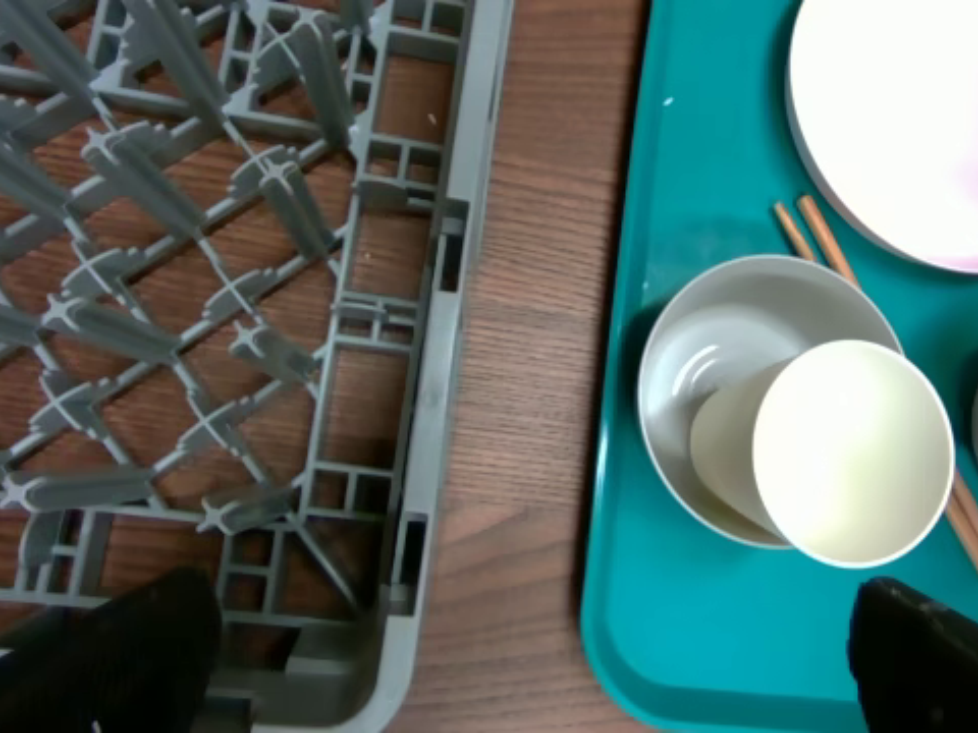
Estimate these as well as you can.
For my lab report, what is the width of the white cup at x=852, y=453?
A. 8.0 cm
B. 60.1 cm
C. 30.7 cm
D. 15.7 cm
A
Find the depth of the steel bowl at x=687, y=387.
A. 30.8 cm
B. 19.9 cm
A
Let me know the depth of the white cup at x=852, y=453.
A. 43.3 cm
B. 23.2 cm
B
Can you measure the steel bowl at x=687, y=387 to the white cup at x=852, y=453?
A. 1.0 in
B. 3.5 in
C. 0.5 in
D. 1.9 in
B
